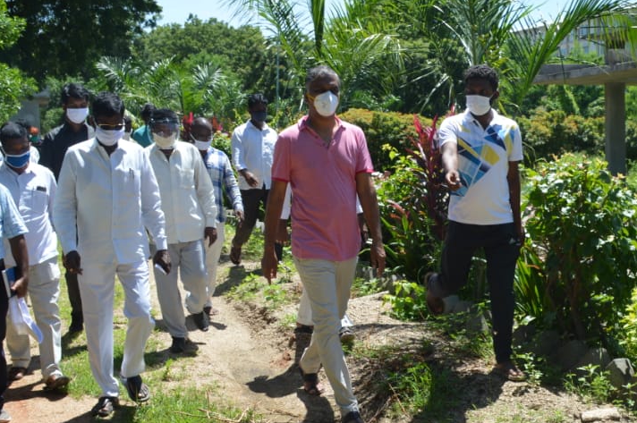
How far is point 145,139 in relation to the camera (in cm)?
980

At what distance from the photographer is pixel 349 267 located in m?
5.41

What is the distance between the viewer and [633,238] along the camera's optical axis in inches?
227

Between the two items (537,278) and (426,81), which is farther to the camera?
(426,81)

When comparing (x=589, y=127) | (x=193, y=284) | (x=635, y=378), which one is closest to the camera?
(x=635, y=378)

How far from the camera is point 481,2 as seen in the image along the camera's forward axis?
865 centimetres

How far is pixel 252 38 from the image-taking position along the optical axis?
48275mm

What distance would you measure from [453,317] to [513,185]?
5.02 feet

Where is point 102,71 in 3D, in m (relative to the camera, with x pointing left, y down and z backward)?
(7.55, -4.91, -32.85)

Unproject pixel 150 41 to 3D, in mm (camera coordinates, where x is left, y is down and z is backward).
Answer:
(12024, -12290, -67156)

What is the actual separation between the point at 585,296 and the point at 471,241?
876mm

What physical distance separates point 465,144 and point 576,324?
143 centimetres

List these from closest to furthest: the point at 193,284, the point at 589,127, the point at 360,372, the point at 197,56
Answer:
the point at 360,372, the point at 193,284, the point at 589,127, the point at 197,56

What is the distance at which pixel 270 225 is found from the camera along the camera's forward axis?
18.0 ft

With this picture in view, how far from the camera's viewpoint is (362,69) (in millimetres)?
13413

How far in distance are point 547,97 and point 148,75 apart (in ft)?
52.6

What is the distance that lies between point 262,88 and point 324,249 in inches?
1532

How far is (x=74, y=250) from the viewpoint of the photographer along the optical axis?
5.68m

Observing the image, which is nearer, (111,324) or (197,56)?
(111,324)

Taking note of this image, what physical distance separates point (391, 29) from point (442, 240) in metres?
4.15

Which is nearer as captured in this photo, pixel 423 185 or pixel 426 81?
pixel 423 185

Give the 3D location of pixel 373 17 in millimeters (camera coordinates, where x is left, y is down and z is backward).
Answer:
(-709, -2475, -11531)

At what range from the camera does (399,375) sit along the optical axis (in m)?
5.94
